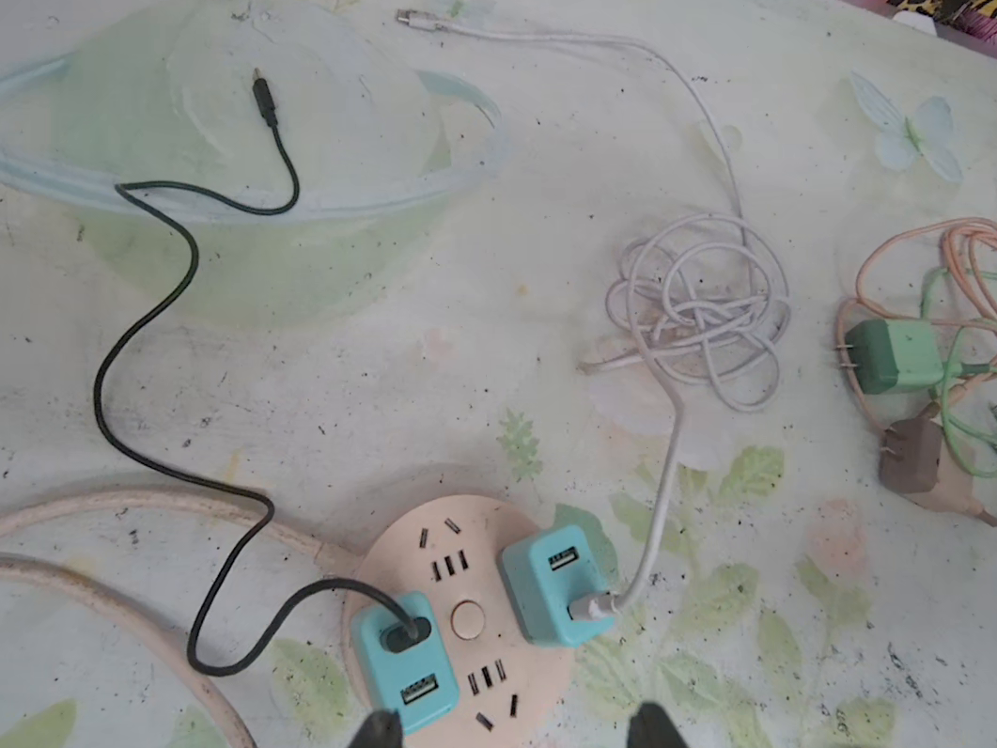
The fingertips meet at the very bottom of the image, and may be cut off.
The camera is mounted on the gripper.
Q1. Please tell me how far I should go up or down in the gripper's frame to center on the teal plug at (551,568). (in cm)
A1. 7.8 cm down.

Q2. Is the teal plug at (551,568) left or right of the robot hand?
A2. Right.

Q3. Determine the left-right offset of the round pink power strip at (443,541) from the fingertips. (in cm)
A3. 3.4 cm to the left.

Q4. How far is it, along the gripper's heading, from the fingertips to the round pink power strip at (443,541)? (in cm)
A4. 15.7 cm.

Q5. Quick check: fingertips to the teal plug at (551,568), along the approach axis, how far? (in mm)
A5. 124 mm.

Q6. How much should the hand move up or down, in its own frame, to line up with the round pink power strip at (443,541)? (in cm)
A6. 9.3 cm down.

